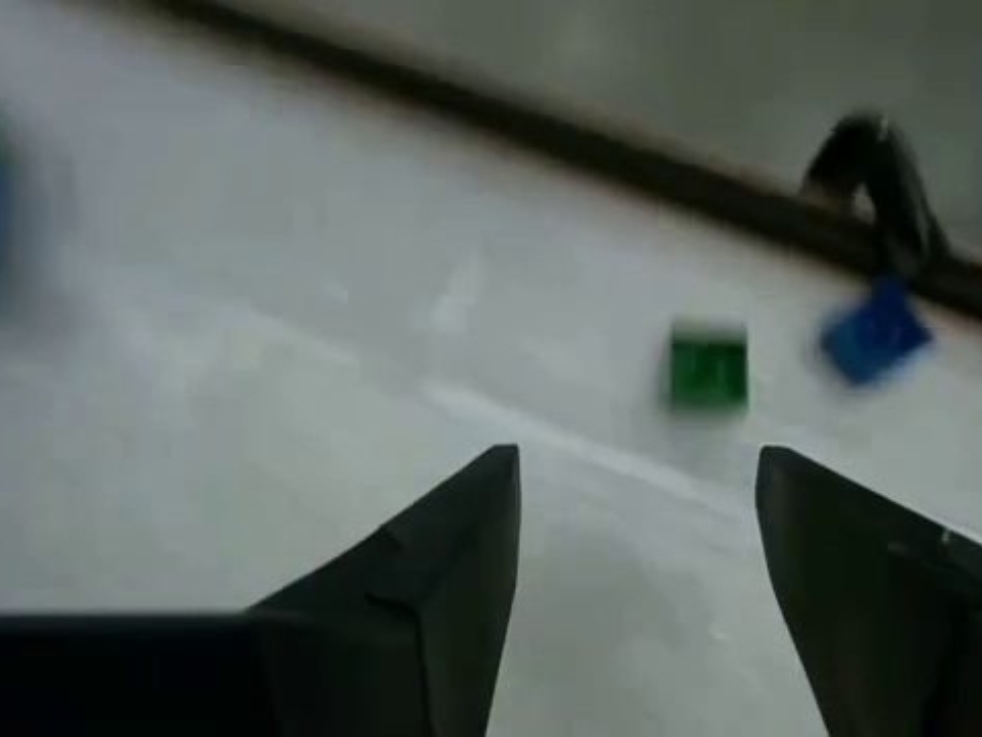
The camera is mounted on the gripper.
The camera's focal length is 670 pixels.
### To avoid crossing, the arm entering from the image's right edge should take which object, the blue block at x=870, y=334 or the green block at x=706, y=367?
the blue block

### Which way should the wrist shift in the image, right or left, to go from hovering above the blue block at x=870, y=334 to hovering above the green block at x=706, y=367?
left

